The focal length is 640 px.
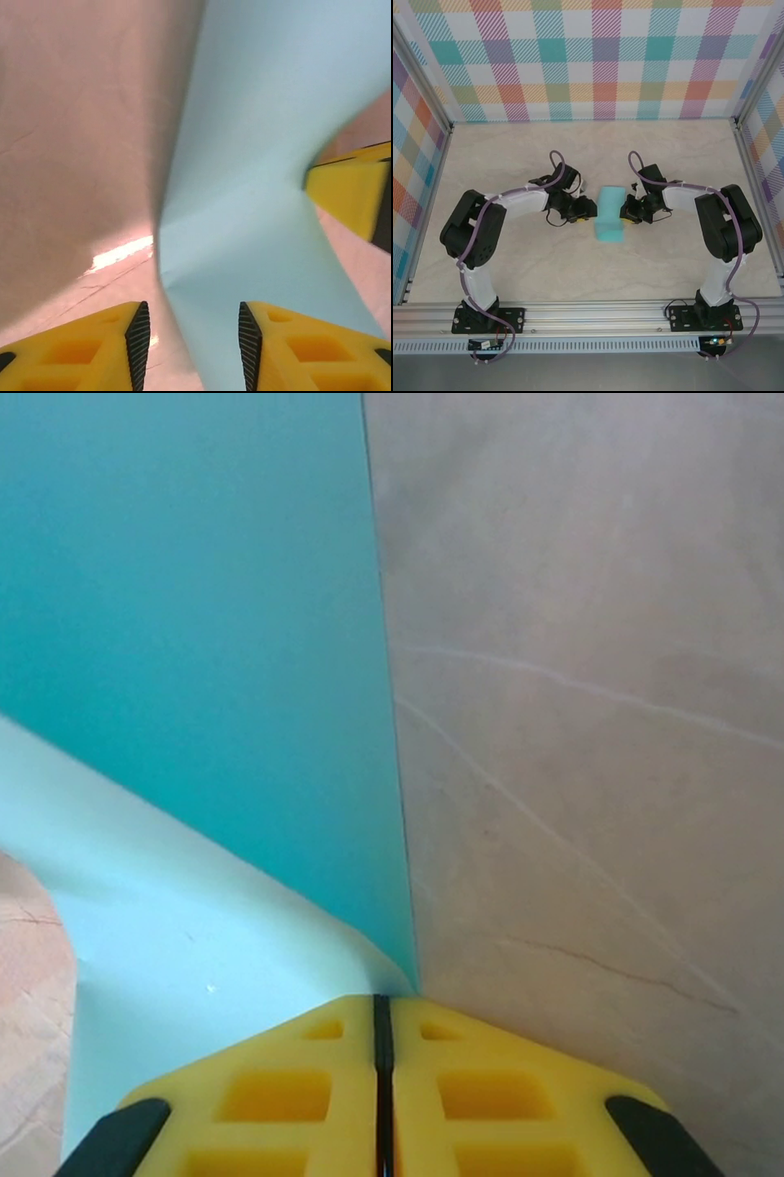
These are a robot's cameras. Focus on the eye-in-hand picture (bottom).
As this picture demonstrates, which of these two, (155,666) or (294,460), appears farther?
(155,666)

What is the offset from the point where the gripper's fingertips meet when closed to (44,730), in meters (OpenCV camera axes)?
(-0.060, -0.045, 0.017)

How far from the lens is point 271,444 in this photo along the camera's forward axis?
0.218ft

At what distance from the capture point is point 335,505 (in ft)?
0.216

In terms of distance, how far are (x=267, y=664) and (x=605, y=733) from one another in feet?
0.134

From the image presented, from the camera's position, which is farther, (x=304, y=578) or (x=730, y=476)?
(x=304, y=578)

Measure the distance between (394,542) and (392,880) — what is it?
4.0 cm

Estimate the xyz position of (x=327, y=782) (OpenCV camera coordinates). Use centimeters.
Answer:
(-0.8, 0.0, 8.0)

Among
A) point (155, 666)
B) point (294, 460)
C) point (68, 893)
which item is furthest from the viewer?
point (68, 893)

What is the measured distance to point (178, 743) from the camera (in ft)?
0.303

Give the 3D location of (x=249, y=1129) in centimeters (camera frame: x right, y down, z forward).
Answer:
(-1.3, 3.1, 5.8)

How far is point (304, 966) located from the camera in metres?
0.098

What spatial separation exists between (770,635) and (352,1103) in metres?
0.055

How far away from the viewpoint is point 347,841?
0.270ft

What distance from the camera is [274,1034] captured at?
0.076 m

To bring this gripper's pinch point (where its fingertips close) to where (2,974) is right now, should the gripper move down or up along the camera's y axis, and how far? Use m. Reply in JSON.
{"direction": "down", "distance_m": 0.023}

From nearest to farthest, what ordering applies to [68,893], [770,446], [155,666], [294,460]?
[770,446], [294,460], [155,666], [68,893]

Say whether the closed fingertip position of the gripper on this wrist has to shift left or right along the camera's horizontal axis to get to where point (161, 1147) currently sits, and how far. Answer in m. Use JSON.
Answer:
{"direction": "left", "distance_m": 0.019}

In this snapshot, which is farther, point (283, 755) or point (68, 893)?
point (68, 893)

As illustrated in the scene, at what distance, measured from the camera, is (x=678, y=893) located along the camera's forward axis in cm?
6.1

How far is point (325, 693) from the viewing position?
0.075 metres

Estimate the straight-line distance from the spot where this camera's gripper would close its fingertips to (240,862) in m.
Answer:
0.032

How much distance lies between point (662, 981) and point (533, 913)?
0.014 meters

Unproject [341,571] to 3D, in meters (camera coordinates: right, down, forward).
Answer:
(-0.005, -0.023, 0.068)

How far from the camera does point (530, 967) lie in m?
0.074

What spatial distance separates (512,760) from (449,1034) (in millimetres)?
35

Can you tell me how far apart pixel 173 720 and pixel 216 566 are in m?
0.025
